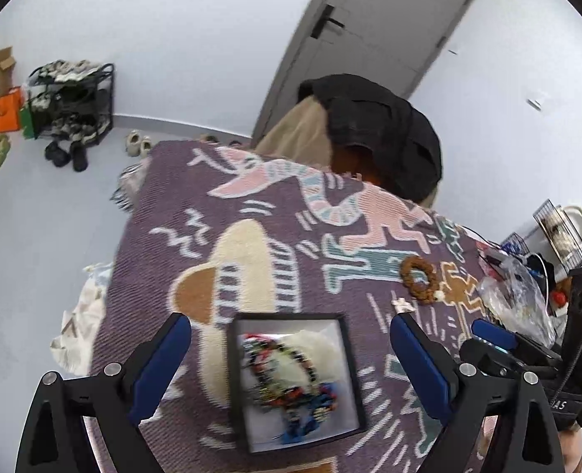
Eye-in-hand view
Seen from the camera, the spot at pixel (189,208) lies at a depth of 309 millimetres.
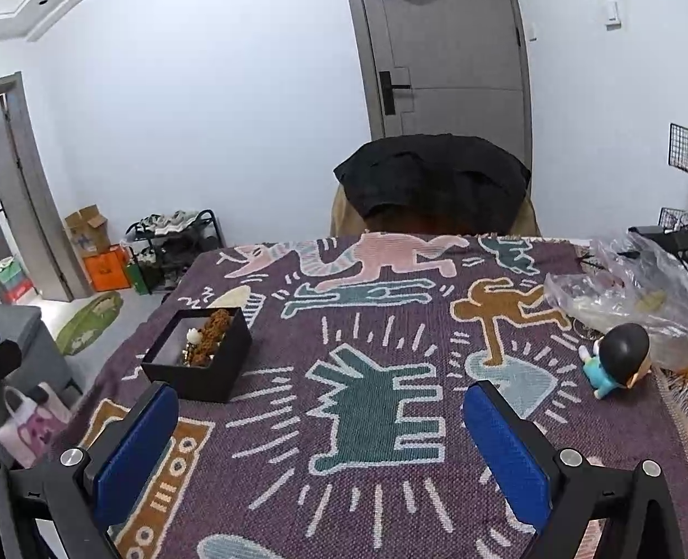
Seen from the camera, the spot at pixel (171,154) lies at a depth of 1835 millimetres.
